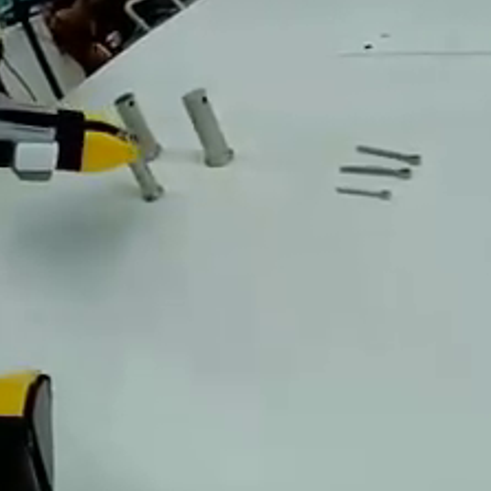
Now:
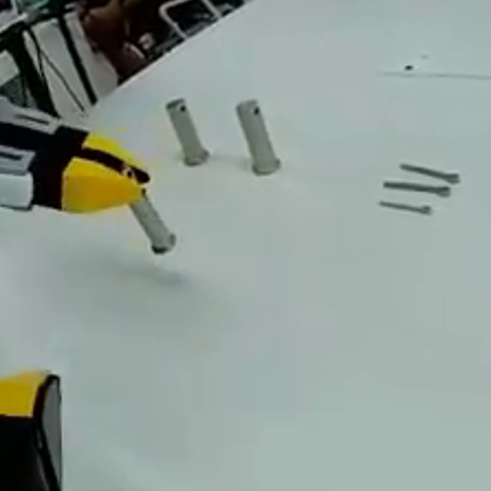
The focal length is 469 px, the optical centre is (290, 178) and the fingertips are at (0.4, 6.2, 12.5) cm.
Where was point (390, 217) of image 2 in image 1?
[350, 203]
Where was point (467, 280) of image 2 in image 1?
[433, 268]
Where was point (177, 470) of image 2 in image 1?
[170, 460]
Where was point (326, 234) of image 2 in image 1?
[283, 225]
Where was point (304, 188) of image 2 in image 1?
[261, 177]
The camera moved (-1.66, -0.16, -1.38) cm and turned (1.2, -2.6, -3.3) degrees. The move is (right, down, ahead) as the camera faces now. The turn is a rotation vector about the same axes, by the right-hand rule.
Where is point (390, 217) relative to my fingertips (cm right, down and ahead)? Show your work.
Match in image 1: (350, 203)
Lens distortion: small
With the camera's turn undone = (350, 203) rotated by (-1.2, 2.6, 3.3) degrees = (370, 217)
Disparity in x = 370 − 390 = -20 px
Pixels from centre = 370 − 290 = 80 px
Depth = (focal length × move right − pixels from centre × move ahead) / disparity = (469 × (-1.66) − 80 × (-1.38)) / (-20) = (-778.54 − (-110.4)) / (-20) = -668.14 / (-20) = 33.4 cm
Right of the camera ≈ 7.3 cm
Down from the camera ≈ 2.9 cm
Offset = (right, down, depth) − fingertips = (7.3, 2.9, 33.4) − (0.4, 6.2, 12.5) = (6.9, -3.3, 20.9) cm
If I closed now, would that point be between the fingertips? no
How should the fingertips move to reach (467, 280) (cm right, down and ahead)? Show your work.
Match in image 1: (433, 268)
Lens distortion: too large to triangulate
Depth ≈ 26.1 cm
Right of the camera ≈ 10.6 cm
Down from the camera ≈ 6.1 cm
Offset = (right, down, depth) − fingertips = (10.6, 6.1, 26.1) − (0.4, 6.2, 12.5) = (10.2, -0.1, 13.6) cm
If I closed now, would that point be between the fingertips? no
